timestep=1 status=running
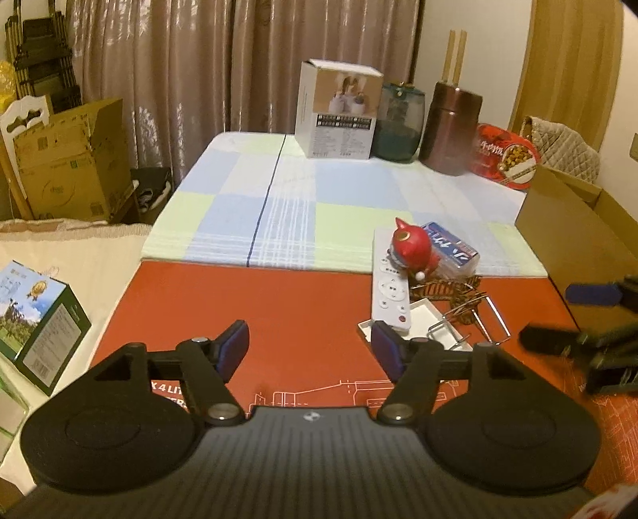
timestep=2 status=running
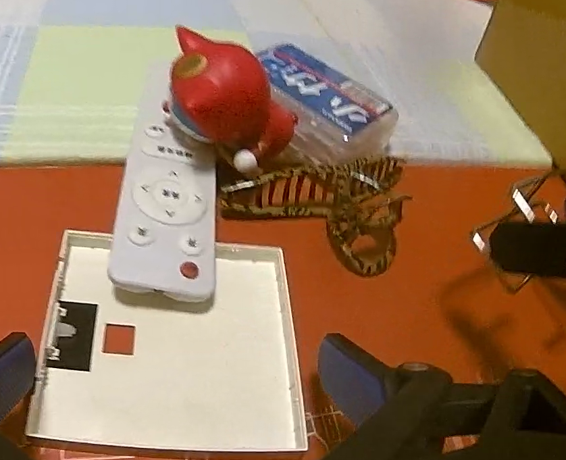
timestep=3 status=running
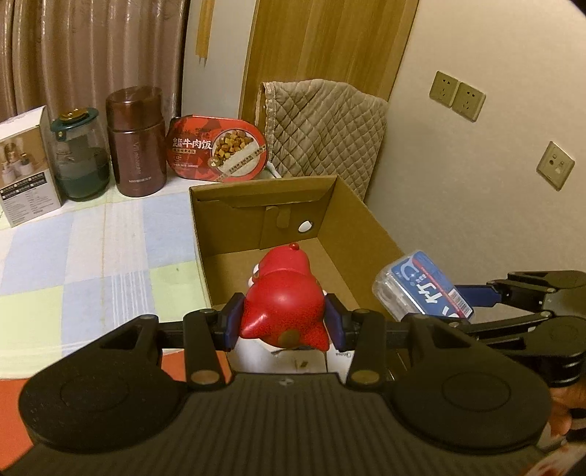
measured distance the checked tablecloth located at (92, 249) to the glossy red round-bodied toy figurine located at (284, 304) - 391 millimetres
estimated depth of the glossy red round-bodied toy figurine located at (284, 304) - 130 millimetres
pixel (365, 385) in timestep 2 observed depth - 115 millimetres
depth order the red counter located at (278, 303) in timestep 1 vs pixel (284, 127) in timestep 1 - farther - pixel (284, 127) in timestep 1
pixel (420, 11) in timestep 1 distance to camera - 1008 millimetres
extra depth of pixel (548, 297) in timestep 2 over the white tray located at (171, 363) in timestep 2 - 76 millimetres
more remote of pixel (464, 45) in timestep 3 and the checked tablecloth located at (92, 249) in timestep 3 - pixel (464, 45) in timestep 3
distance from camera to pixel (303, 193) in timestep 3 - 381 millimetres
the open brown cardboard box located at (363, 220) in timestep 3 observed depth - 350 millimetres
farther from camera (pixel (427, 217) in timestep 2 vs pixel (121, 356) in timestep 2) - pixel (427, 217) in timestep 2
